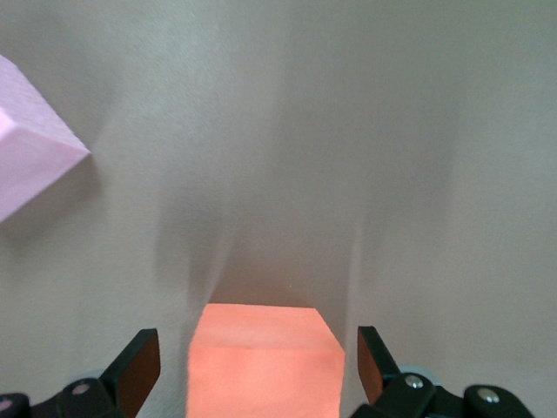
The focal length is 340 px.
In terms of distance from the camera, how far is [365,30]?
194mm

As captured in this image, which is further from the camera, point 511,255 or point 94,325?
point 511,255

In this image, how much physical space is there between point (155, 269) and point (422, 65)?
0.630ft

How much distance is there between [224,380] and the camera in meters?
0.124

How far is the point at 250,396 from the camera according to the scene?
0.409 feet

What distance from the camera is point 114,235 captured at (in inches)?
7.07

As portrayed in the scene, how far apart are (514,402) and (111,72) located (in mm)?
219

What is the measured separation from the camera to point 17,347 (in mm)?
175

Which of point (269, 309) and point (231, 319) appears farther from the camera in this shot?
point (269, 309)

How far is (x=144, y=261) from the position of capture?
181 mm

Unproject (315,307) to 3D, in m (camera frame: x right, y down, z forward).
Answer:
(0.020, 0.055, 0.192)

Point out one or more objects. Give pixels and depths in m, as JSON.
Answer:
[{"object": "orange block", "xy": [265, 361], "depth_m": 0.125}]

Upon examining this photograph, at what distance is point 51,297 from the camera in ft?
0.578

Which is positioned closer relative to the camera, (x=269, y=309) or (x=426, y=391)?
(x=426, y=391)

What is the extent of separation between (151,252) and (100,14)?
0.130 m

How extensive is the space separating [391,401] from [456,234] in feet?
0.445

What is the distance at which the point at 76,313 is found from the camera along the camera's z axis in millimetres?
177

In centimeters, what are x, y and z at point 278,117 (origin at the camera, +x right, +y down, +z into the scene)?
(-0.1, -5.2, 18.9)
